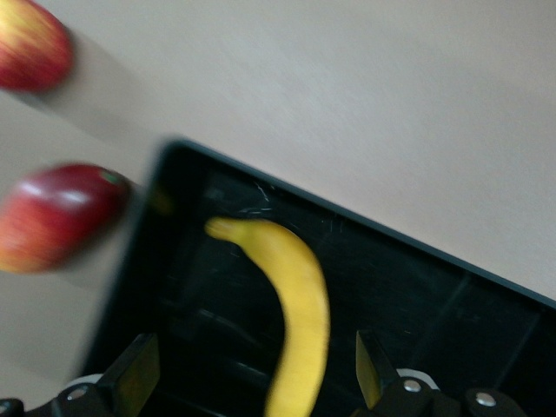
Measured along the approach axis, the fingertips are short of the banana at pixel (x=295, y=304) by 0.086 metres.
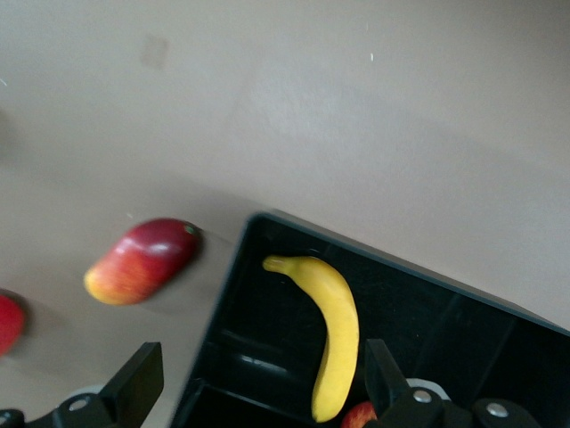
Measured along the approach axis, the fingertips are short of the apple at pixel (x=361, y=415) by 0.185 metres.
